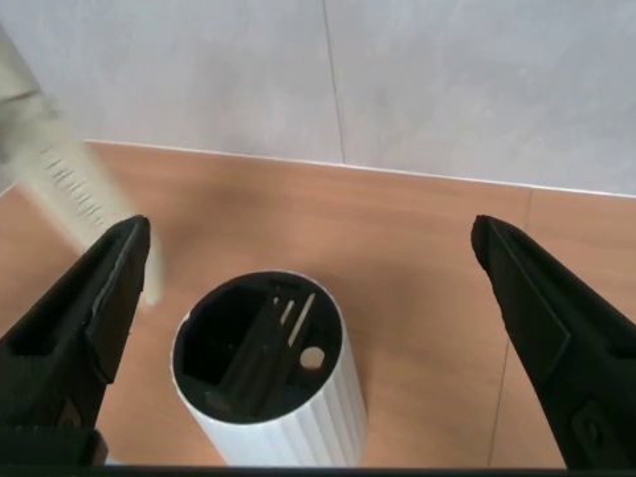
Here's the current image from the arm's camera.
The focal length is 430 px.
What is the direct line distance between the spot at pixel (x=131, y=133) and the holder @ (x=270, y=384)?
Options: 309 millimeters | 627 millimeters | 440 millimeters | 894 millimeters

894 millimeters

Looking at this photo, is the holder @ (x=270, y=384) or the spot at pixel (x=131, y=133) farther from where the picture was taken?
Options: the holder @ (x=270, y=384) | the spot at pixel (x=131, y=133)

the spot at pixel (x=131, y=133)

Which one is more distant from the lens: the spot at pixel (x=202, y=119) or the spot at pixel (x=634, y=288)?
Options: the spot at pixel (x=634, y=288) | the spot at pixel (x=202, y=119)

the spot at pixel (x=202, y=119)

